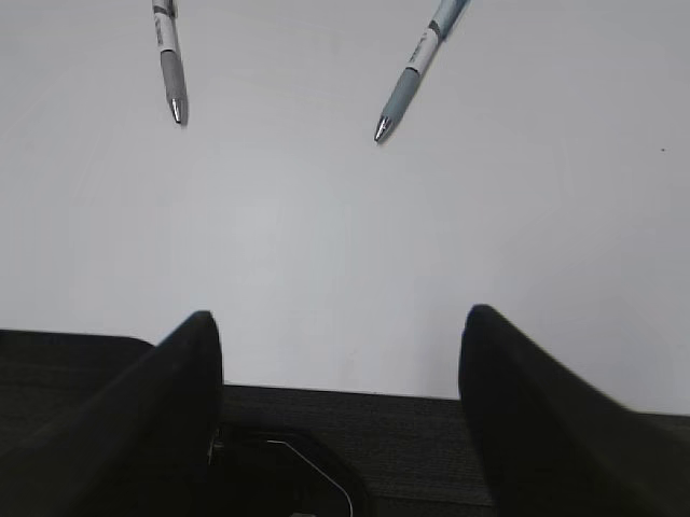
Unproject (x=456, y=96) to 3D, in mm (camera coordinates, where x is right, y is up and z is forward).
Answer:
(73, 94, 351)

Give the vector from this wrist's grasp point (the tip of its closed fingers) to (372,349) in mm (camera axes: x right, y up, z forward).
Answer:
(16, -40, 189)

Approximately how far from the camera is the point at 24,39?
0.389m

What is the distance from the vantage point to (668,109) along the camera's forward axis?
338 millimetres

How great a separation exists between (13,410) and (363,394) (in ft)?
3.272

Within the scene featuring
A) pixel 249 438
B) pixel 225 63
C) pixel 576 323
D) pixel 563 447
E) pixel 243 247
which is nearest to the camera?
pixel 563 447

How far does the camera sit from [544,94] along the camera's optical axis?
34.7 centimetres

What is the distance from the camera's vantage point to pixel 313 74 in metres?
0.364

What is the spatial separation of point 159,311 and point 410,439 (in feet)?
2.528

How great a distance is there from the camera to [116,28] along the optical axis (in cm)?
38.6

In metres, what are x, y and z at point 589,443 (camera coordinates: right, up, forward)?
(0.031, -0.027, 0.069)

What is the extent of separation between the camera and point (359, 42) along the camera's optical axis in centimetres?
36.8

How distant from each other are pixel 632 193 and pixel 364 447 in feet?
2.594

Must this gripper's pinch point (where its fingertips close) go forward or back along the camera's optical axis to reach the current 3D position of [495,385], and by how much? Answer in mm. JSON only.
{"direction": "back", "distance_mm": 23}

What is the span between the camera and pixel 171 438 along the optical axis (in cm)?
9.1

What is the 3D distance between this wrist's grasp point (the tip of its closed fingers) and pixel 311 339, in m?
0.197

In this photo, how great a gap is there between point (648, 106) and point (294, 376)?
0.914 ft

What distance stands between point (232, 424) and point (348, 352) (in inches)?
29.67

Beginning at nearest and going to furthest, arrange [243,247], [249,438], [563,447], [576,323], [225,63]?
[563,447]
[576,323]
[243,247]
[225,63]
[249,438]

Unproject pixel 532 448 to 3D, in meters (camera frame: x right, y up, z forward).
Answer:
(0.029, -0.033, 0.083)

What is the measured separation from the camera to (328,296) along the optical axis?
321 millimetres

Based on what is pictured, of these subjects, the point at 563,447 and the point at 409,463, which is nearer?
the point at 563,447

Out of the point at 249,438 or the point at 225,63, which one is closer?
the point at 225,63

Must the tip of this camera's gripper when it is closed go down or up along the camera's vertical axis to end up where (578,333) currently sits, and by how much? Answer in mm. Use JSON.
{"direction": "down", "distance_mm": 29}

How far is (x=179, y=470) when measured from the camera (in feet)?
0.310

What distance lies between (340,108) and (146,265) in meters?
0.162

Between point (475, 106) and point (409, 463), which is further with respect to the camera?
point (409, 463)
